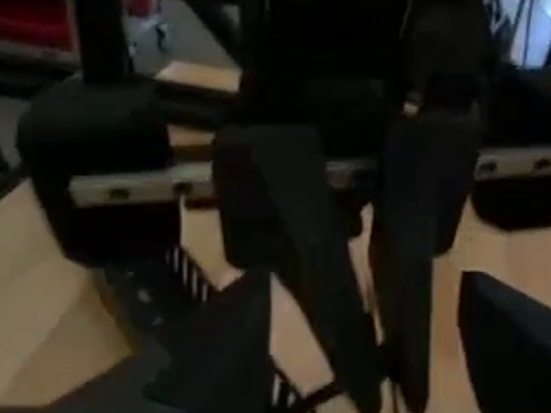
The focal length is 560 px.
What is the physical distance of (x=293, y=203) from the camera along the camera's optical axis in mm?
156

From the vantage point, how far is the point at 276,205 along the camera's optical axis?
0.158 metres

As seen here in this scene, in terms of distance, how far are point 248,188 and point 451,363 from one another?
0.835 ft

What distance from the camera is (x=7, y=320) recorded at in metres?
0.371

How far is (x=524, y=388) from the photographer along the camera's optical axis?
7.8cm

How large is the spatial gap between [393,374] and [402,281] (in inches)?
0.95

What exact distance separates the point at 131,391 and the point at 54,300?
35.5cm

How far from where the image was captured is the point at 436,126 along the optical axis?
16.8 cm

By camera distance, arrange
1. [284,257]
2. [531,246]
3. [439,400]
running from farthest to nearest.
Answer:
[531,246] → [439,400] → [284,257]

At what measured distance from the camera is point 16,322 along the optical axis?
1.213ft

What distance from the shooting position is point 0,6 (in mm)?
2264

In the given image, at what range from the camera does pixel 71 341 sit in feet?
1.182

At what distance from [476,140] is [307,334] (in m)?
0.240

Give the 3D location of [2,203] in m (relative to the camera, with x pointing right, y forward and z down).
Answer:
(-0.225, 0.475, -0.002)

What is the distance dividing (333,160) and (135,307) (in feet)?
0.739

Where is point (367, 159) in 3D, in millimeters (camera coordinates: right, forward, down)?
(31, 187, -16)

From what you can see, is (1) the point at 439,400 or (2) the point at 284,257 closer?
(2) the point at 284,257

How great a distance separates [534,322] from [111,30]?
0.577 metres

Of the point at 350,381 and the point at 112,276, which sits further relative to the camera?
the point at 112,276

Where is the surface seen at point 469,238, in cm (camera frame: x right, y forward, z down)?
(17.0, 48.0, 2.8)

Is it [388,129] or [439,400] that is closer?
[388,129]

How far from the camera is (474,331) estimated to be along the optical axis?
0.314 feet

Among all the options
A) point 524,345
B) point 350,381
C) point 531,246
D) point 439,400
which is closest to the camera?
point 524,345
